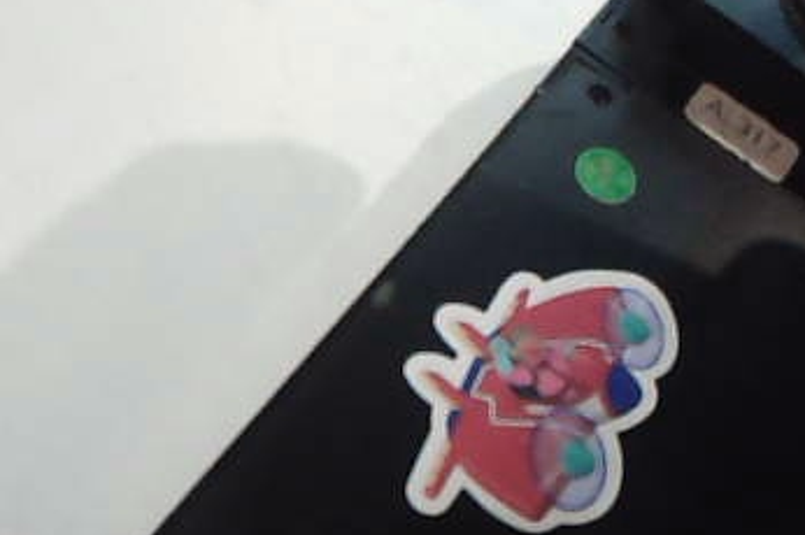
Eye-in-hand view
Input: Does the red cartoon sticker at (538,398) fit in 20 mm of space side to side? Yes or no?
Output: No.
